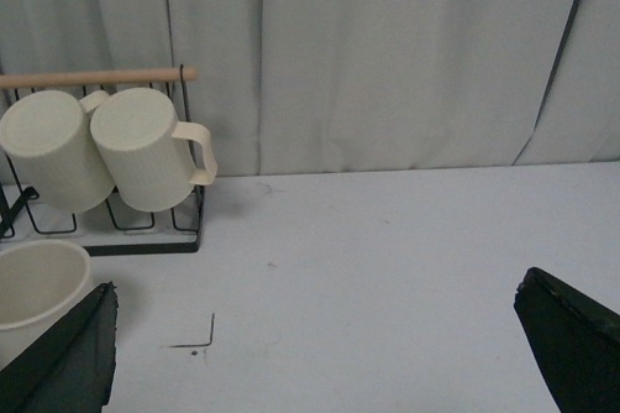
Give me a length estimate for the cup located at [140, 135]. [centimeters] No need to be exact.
Probably 12 centimeters.
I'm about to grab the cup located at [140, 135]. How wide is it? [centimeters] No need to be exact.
I'd put it at 8 centimeters.
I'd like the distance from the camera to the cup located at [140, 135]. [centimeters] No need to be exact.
I'd estimate 41 centimeters.
